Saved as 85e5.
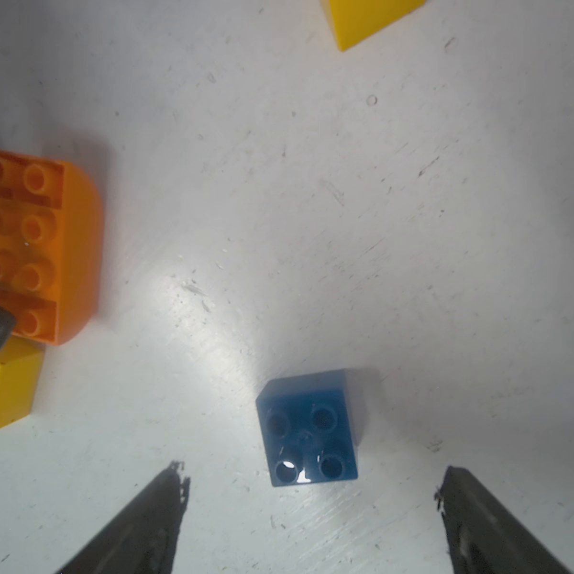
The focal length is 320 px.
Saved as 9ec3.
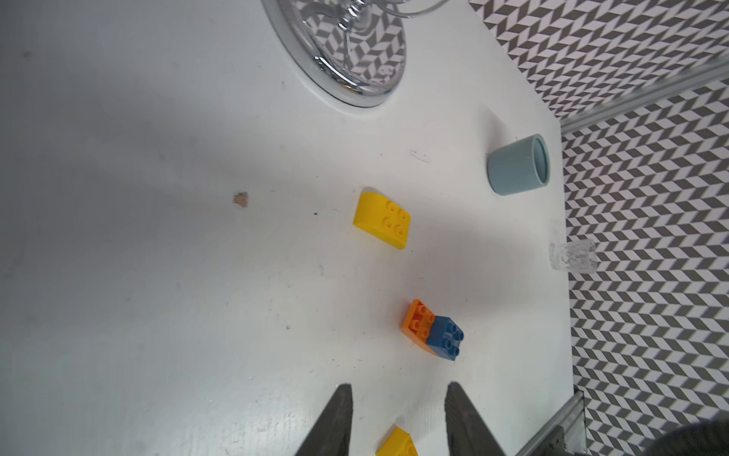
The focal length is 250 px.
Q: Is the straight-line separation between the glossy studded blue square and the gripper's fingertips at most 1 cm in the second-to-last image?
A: No.
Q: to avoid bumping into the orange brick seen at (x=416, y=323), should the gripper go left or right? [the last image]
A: Left.
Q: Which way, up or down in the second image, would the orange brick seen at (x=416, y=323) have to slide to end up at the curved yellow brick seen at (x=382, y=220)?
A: Up.
